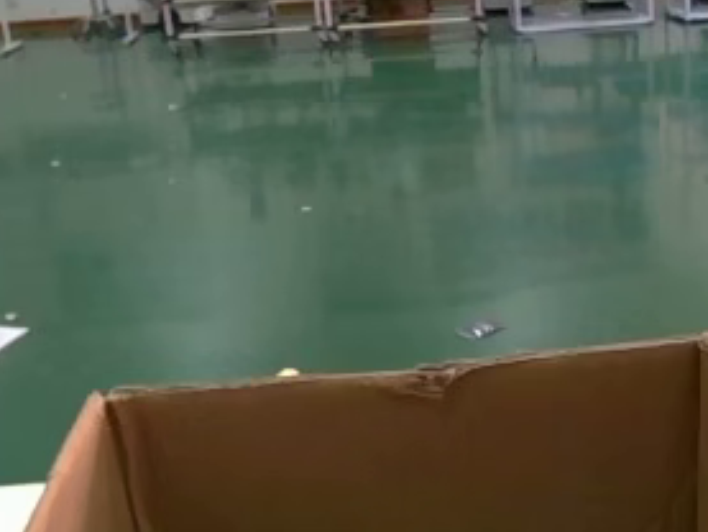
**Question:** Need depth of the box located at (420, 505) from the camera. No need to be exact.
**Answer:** 16in

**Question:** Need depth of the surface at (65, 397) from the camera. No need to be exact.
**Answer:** 99in

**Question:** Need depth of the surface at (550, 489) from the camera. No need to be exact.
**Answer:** 16in

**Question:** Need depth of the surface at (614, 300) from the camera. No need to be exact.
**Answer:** 103in

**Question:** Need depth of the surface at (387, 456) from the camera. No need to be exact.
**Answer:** 16in

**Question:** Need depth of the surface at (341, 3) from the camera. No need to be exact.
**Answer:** 240in

